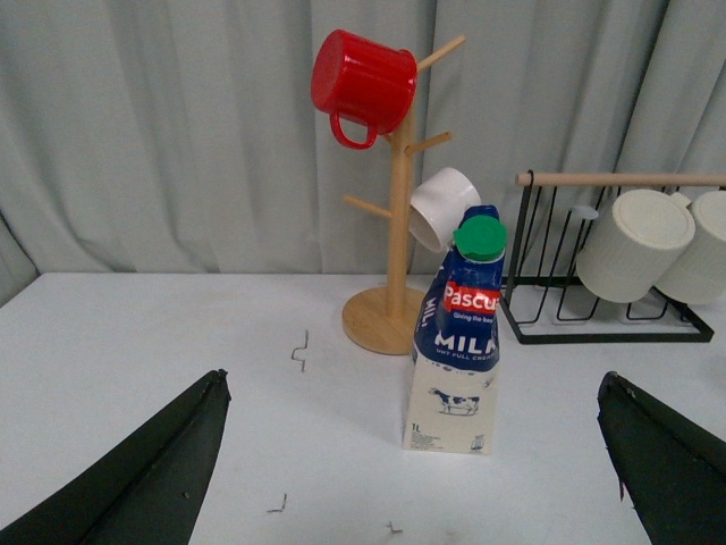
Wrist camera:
How far is the cup at [364, 80] from where the picture was taken? Use inches.
=> 14.3
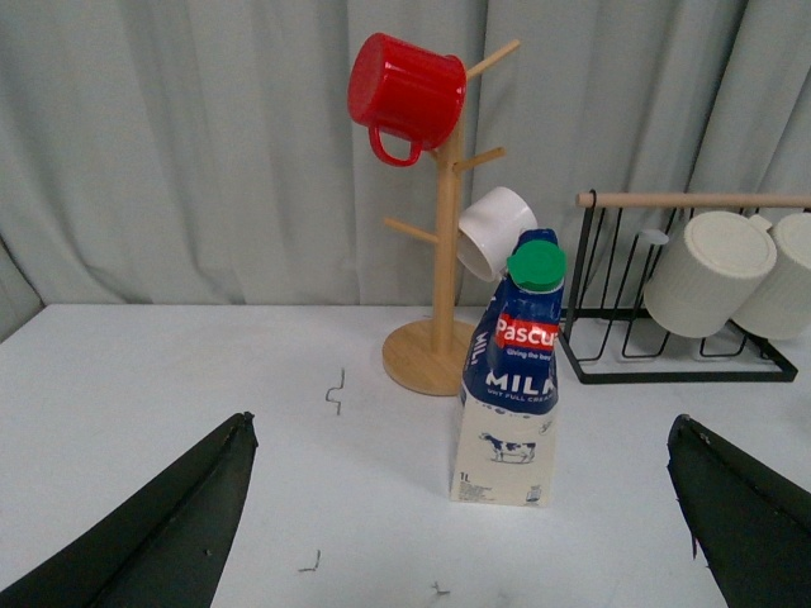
How far is the cup at [407, 89] from where the picture was taken? Use inches.
=> 14.2
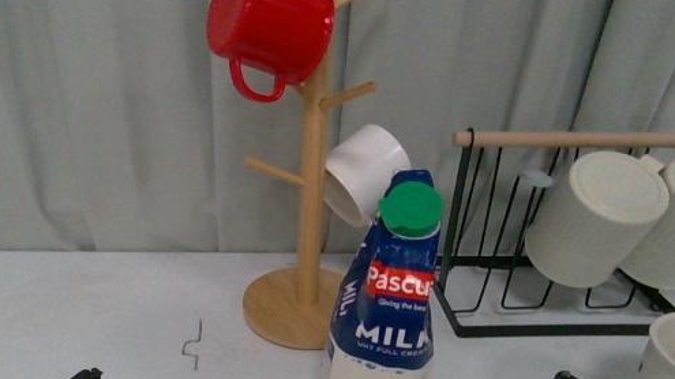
How far is the cup at [270, 19] from where the picture was taken? Use inches.
=> 14.2
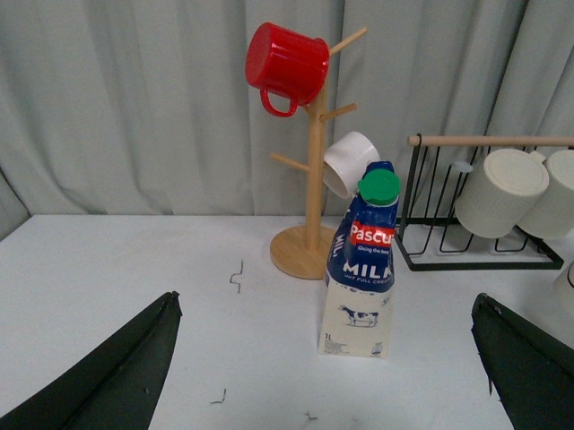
How far is the cup at [285, 62] from where the picture was taken? Use inches.
=> 14.2
